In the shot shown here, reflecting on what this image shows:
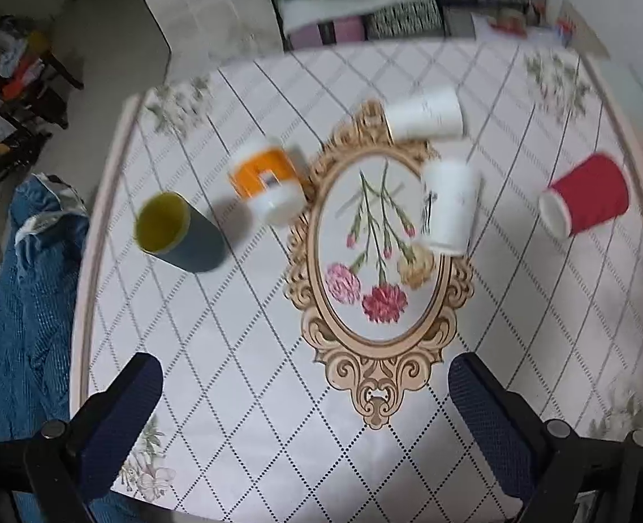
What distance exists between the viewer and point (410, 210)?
0.392 m

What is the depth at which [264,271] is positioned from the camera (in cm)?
40.2

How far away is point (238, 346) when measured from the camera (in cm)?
38.3

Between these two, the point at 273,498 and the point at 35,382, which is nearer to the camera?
the point at 273,498

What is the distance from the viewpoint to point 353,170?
0.417 meters

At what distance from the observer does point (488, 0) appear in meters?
0.784

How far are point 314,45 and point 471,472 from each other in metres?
1.101

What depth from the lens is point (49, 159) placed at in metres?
1.585

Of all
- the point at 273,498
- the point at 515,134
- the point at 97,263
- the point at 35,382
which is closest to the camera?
the point at 273,498

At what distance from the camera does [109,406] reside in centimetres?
7.5

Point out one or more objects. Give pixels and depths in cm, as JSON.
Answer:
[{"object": "red paper cup", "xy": [588, 194], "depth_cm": 29.3}, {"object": "blue cloth", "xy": [26, 299], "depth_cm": 70.0}, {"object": "patterned tablecloth", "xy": [246, 378], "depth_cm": 37.1}, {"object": "orange-and-white mug", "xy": [267, 180], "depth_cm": 35.7}]

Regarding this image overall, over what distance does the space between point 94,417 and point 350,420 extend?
0.314 metres

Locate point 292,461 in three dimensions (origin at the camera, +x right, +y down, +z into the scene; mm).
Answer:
(-29, 222, 337)

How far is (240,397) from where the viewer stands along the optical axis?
14.41 inches

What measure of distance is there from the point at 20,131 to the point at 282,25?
1.865 meters

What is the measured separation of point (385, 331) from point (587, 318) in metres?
0.254

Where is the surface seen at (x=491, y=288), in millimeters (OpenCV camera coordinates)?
(189, 31, 353)

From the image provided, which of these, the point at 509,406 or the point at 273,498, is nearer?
the point at 509,406
